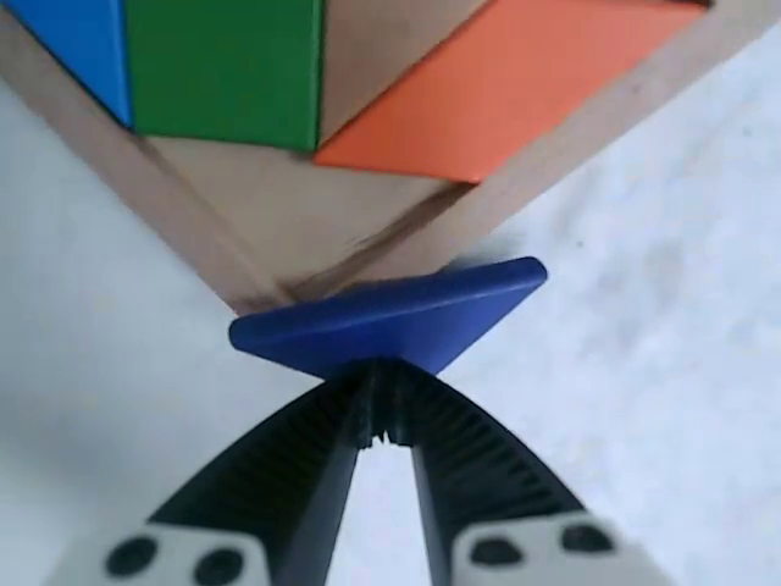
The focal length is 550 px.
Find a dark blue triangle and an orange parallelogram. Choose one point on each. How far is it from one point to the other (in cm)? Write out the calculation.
Dark blue triangle: pixel (391, 315), depth ≈ 11.7 cm
Orange parallelogram: pixel (513, 79), depth ≈ 11.0 cm
Gap across the image ≈ 5.3 cm
Depth gap = 11.7 - 11.0 = 0.7 cm
Straight-line distance = √(gap across the image² + depth gap²) = √(5.3² + 0.7²) = 5.3 cm
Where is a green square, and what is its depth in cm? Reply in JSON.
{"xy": [226, 62], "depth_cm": 10.7}
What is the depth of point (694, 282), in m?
0.14
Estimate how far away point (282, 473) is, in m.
0.09
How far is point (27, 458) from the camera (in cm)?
15.4
